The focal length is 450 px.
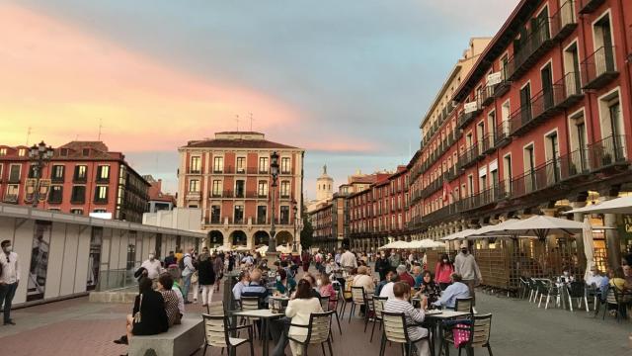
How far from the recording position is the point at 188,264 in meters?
15.5

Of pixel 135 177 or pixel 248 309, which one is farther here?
pixel 135 177

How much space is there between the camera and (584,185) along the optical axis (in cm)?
1741

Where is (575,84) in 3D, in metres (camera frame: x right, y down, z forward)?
(10.59, -3.81, 18.48)

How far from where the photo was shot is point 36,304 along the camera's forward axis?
14.2 metres

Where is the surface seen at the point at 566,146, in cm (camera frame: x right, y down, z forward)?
(1069, -133, 1933)

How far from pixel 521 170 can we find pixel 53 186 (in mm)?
55996

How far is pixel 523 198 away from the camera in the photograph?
22.8 metres

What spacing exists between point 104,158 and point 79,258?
46681 millimetres

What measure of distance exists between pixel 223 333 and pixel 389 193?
226 feet

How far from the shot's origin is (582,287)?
12.8 meters

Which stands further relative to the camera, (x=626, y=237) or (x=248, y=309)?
(x=626, y=237)

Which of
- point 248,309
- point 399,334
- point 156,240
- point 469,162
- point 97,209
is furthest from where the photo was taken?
point 97,209

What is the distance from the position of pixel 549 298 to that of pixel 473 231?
5.38m

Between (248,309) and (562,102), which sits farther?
(562,102)

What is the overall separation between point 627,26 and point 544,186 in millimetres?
7553

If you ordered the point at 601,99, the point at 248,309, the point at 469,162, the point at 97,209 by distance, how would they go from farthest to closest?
the point at 97,209 → the point at 469,162 → the point at 601,99 → the point at 248,309

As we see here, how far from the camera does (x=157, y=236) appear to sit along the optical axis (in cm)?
2572

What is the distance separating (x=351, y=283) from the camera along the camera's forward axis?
14.1m

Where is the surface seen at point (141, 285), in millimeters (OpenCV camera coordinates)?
(-2558, 1573, 6641)

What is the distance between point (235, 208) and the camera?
204 ft

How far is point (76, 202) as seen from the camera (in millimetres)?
57844

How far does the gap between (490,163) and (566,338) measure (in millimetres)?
21220
